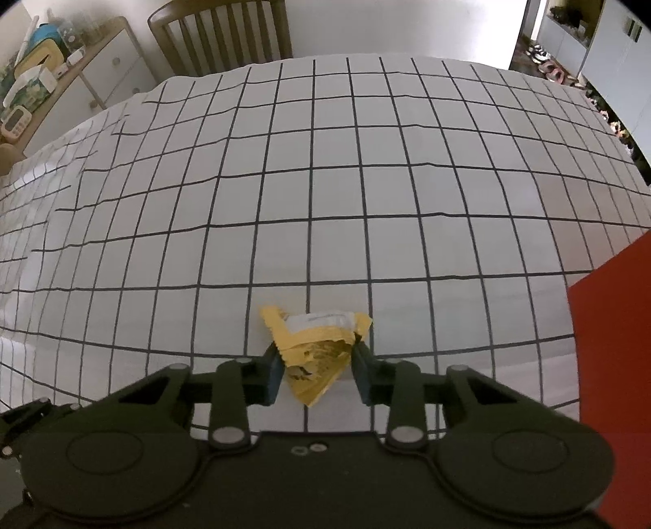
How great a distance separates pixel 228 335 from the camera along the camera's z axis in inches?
7.24

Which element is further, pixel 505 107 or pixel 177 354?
pixel 505 107

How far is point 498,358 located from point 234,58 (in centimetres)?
101.9

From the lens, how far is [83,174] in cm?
25.8

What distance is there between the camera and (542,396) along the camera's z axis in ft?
0.479

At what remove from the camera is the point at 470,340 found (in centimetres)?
16.6

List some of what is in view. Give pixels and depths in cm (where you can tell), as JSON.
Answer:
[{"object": "red box", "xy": [610, 346]}, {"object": "yellow triangular snack packet", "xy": [317, 346], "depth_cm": 13.0}, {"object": "sideboard", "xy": [61, 81]}]

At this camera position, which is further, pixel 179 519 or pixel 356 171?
pixel 356 171

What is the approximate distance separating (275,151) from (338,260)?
0.113 metres

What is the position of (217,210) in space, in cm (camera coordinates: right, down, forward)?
(-7.8, -5.1, 21.9)

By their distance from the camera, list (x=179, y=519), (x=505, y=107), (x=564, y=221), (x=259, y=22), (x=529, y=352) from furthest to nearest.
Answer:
(x=259, y=22)
(x=505, y=107)
(x=564, y=221)
(x=529, y=352)
(x=179, y=519)

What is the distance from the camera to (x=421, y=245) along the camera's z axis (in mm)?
193

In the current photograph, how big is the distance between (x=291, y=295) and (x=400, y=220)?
0.291 feet

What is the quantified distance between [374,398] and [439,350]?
0.089 metres

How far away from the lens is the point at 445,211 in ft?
0.655

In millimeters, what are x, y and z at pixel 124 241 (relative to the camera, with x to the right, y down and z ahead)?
(-168, -31, 222)

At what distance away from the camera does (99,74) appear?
51.2cm

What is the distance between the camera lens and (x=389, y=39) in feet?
2.400
